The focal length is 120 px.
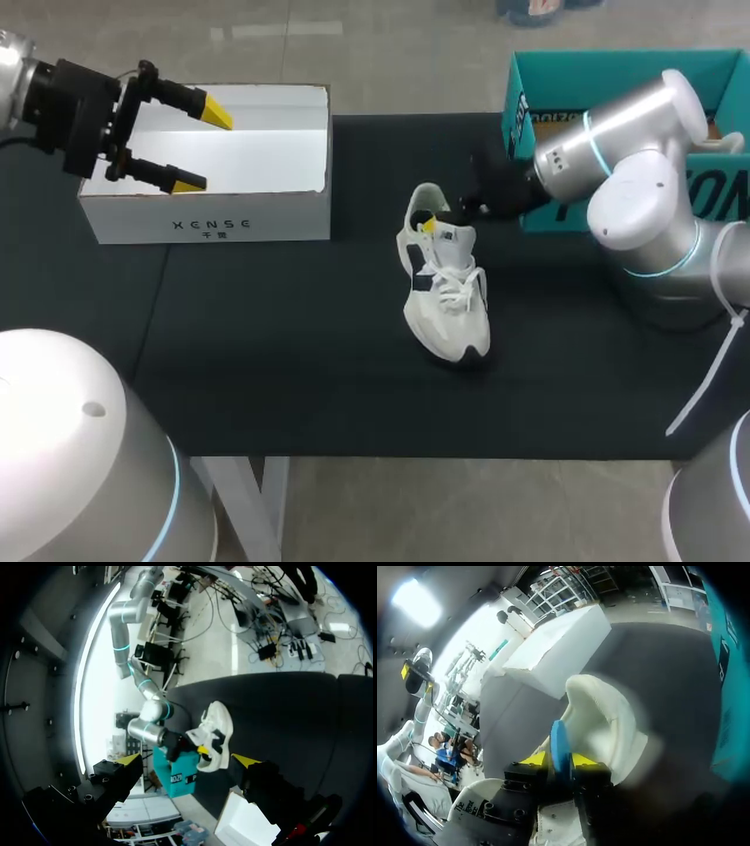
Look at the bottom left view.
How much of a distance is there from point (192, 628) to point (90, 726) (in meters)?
3.571

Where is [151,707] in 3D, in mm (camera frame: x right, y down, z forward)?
(-164, -9, 540)

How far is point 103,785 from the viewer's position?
60mm

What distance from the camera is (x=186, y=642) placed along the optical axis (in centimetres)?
255.1

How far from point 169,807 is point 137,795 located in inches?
38.00

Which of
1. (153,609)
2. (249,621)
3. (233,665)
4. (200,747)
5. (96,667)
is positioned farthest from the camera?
(153,609)

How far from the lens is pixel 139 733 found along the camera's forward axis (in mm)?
512

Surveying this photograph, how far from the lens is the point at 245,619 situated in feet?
2.660

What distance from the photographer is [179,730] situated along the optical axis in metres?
0.876

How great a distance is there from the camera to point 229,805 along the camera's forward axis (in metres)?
0.293

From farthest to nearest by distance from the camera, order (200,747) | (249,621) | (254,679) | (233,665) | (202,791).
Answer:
1. (233,665)
2. (249,621)
3. (202,791)
4. (200,747)
5. (254,679)

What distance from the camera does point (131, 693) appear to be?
2968 mm

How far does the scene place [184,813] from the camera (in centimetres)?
216.2

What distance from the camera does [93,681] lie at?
2.465 metres

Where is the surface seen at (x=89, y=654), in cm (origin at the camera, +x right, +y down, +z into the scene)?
(-264.7, -147.4, 228.6)

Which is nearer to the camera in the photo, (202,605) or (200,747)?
(200,747)

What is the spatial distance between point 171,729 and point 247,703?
723 mm

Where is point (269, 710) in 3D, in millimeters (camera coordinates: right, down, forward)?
(256, 1, 324)

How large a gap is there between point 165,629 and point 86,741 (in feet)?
13.213

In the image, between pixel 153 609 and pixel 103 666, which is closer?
pixel 103 666

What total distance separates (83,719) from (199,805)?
3421mm

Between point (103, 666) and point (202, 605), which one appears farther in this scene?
point (103, 666)

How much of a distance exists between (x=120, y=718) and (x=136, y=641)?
2184mm
